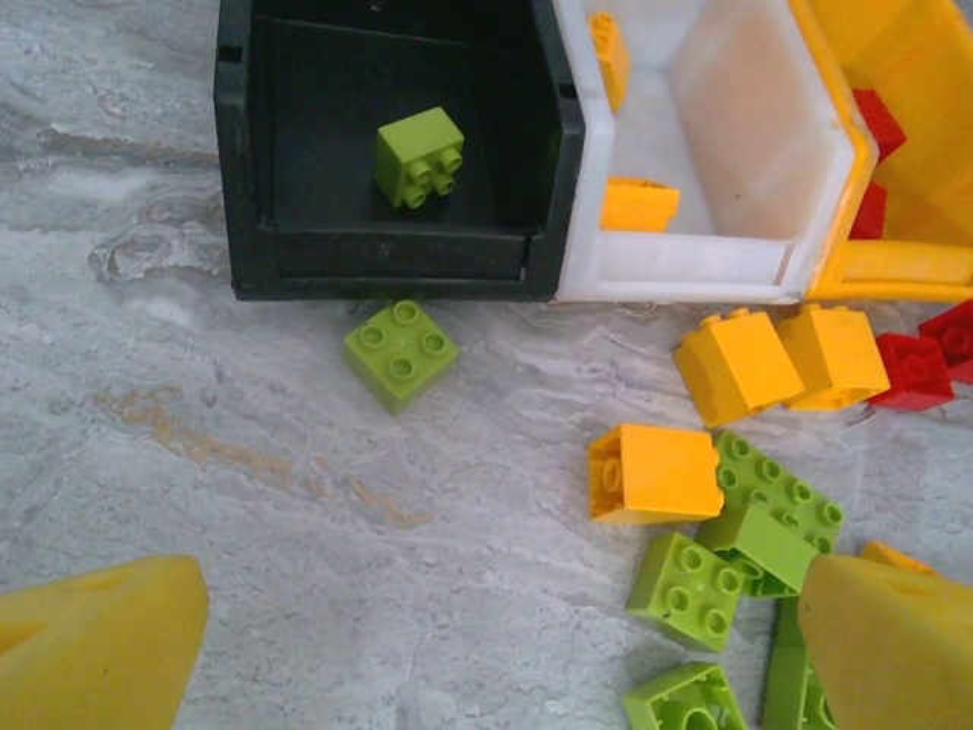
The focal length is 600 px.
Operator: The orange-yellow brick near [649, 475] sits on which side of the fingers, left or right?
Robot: Should be right.
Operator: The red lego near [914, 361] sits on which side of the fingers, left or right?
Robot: Should be right.
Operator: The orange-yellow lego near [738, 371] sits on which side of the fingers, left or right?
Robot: Should be right.
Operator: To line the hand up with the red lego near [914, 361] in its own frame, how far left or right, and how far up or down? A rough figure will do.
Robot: Move the gripper 0.20 metres right and 0.05 metres down.
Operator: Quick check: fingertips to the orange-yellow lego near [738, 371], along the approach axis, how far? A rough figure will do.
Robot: The orange-yellow lego near [738, 371]: 0.15 metres.
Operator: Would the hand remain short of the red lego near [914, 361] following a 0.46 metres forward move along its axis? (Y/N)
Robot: N
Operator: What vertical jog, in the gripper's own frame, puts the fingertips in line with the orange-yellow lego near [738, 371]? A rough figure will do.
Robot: Move 0.04 metres down.
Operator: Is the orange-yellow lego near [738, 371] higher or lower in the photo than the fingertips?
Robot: The orange-yellow lego near [738, 371] is higher in the photo.
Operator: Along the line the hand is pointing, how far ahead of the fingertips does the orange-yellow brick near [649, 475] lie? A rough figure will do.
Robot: Around 0.11 metres forward.
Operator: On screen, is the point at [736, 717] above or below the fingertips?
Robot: The point at [736, 717] appears below the fingertips in the picture.
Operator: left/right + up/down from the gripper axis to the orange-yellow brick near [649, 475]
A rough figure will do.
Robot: Shift 0.05 metres right and 0.06 metres down.
